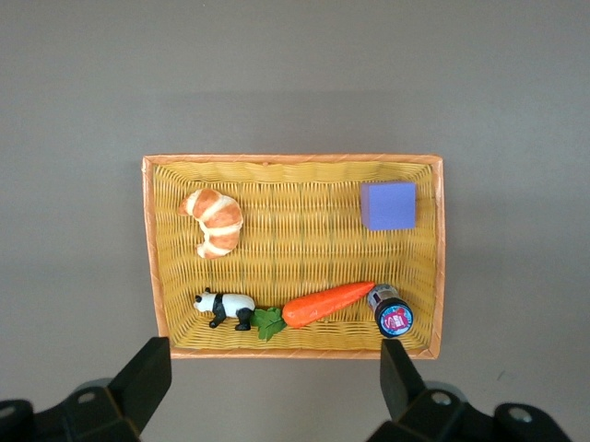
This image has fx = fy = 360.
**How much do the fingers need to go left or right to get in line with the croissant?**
For the croissant: 10.0 centimetres to the left.

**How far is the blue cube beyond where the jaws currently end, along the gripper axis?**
Approximately 30.8 centimetres.

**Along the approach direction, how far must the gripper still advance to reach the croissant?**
The croissant: 32.2 centimetres.

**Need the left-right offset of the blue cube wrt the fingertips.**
Estimate: 12.8 centimetres to the right.

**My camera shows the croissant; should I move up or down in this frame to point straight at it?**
That's a move up.

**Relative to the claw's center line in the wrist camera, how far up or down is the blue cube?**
6.4 centimetres up relative to the gripper axis.

